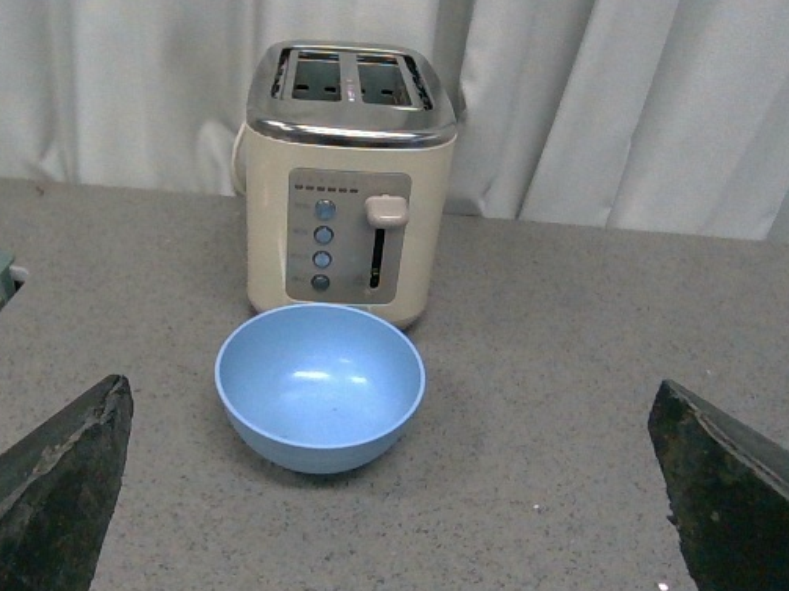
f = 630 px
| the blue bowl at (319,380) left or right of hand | left |
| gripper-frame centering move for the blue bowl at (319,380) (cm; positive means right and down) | [-1.6, 22.8] |
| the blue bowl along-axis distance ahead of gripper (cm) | 28.8 |
